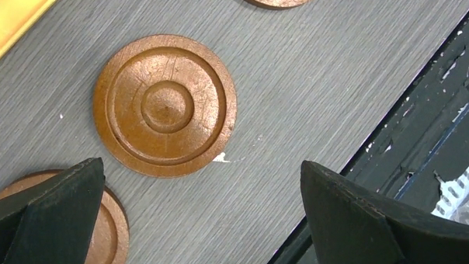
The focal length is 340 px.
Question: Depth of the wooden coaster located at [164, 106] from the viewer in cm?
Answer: roughly 26 cm

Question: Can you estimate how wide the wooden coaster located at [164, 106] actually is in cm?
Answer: roughly 11 cm

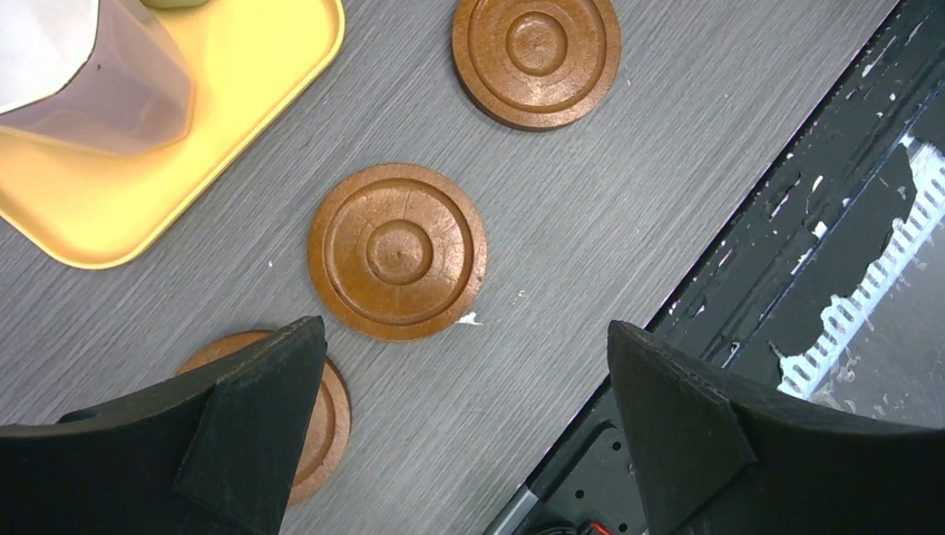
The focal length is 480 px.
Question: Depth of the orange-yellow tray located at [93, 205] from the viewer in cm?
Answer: roughly 28 cm

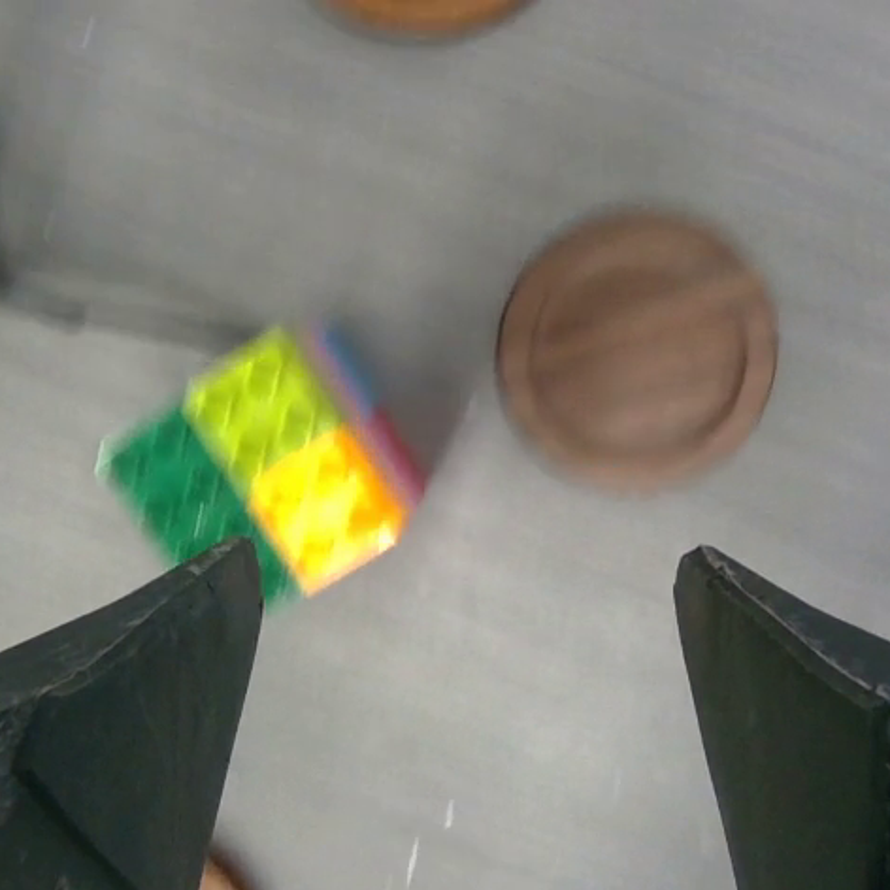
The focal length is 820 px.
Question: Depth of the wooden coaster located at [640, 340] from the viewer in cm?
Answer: roughly 26 cm

